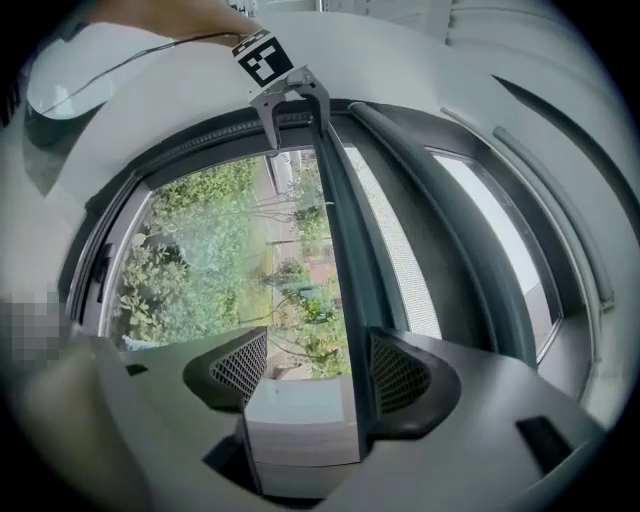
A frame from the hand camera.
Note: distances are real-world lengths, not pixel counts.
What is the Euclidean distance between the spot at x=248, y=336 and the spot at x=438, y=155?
71.1 cm
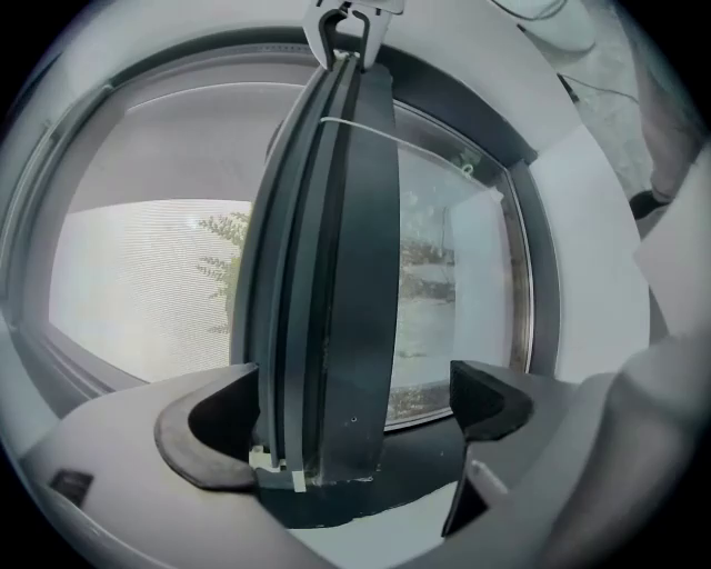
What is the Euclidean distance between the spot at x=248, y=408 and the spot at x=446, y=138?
70.4 cm
